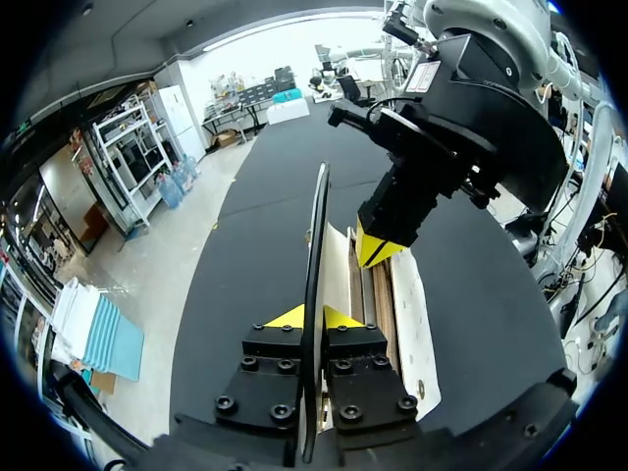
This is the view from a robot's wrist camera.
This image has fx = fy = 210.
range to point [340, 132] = 91 cm
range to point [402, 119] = 9 cm
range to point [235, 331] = 31 cm
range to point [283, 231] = 47 cm
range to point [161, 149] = 287 cm
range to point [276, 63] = 378 cm
